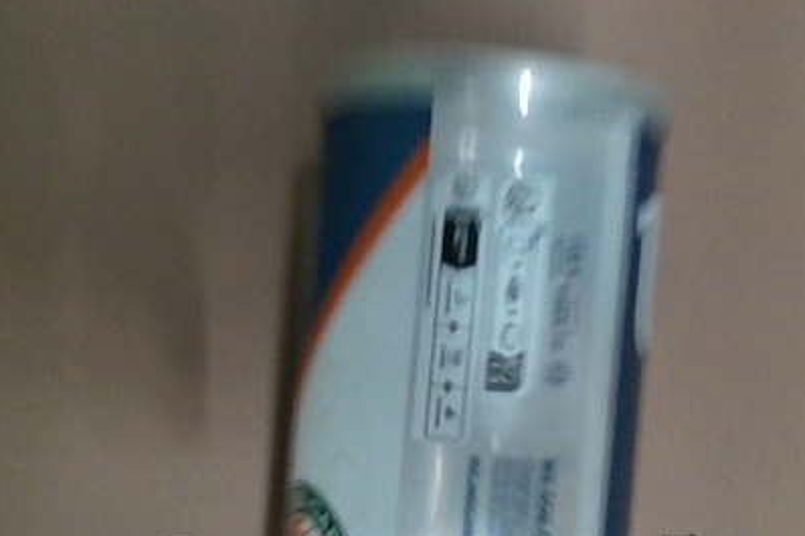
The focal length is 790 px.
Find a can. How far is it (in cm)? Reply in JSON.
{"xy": [464, 445], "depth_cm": 13.9}
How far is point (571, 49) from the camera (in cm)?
20.9
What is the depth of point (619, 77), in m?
0.212
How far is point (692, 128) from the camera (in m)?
0.215
